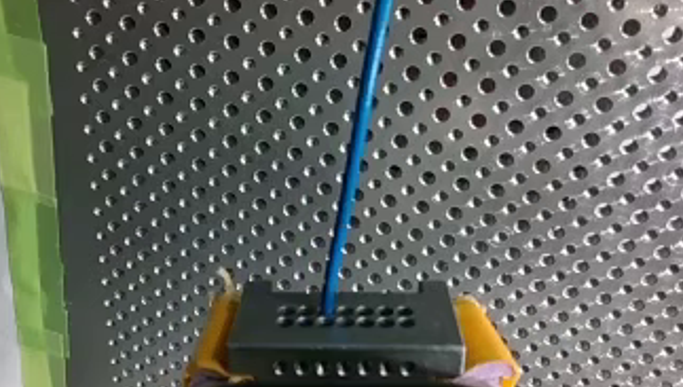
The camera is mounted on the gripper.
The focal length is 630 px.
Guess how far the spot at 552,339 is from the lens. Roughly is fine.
42 cm.
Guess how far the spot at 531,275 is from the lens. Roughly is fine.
39 cm.
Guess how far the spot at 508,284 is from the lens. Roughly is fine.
40 cm.
